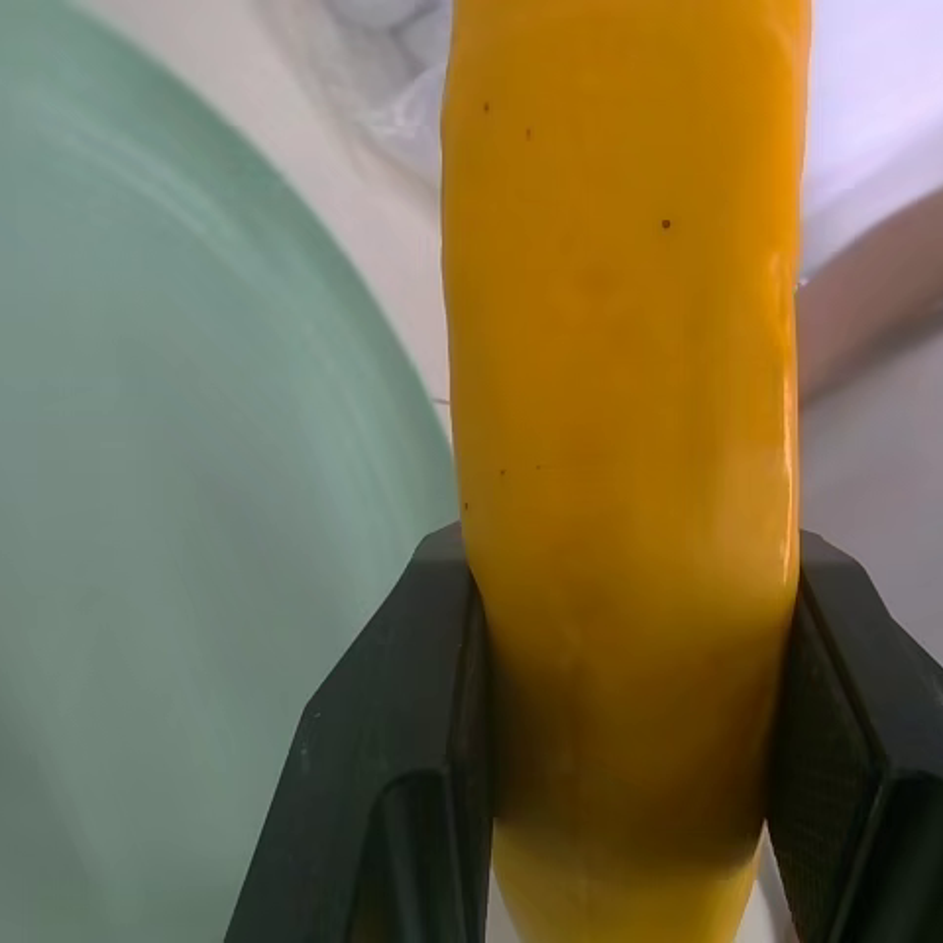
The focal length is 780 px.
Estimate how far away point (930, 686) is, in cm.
6.2
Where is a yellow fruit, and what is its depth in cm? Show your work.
Position in the image: (625, 132)
Opposite edges: (458, 471), (796, 471)
Apparent size = 796 − 458 = 338 px
Actual size ≈ 3.0 cm
Distance from the camera = focal length × actual size ÷ apparent size = 780 × 3.0 ÷ 338 = 6.9 cm
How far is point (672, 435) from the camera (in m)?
0.064
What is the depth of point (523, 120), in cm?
6.4
